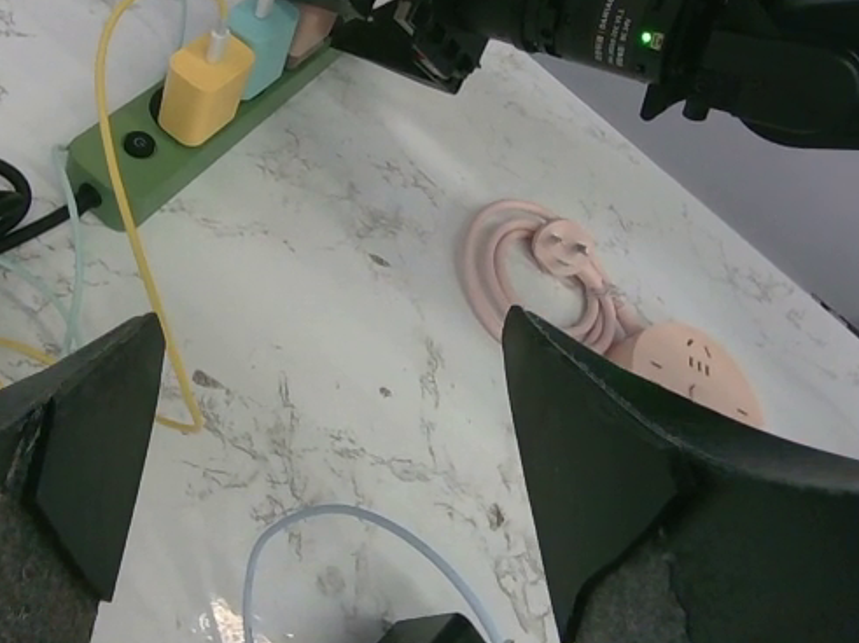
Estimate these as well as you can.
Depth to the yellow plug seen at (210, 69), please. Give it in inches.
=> 12.8
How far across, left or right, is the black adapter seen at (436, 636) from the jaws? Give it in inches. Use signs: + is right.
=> +1.5
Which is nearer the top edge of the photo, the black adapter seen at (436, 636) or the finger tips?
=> the finger tips
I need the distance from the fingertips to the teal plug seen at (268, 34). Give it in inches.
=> 9.5
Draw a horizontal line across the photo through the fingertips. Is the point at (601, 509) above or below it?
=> below
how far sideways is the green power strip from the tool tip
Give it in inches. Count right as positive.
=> -3.5
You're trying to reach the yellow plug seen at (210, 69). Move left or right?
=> left
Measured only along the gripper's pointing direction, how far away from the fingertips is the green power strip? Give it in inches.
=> 6.7
